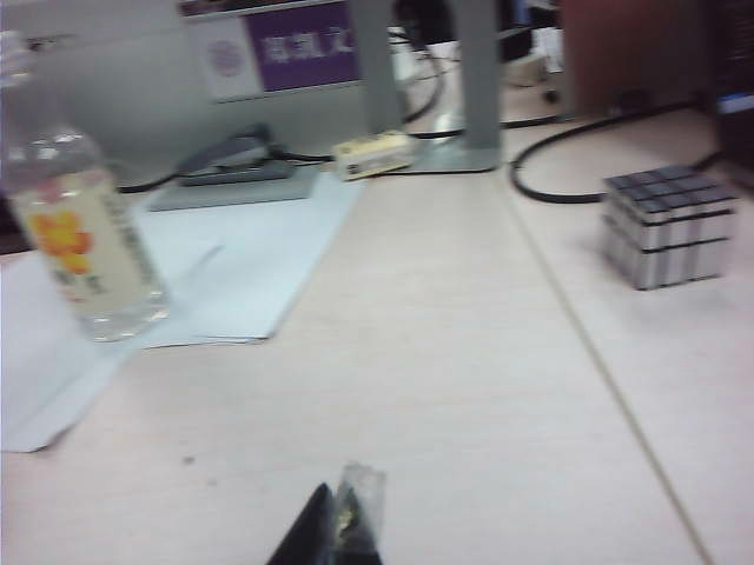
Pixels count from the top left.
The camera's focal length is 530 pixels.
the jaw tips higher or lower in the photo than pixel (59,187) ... lower
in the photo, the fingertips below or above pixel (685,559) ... above
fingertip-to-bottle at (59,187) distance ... 31.6 cm
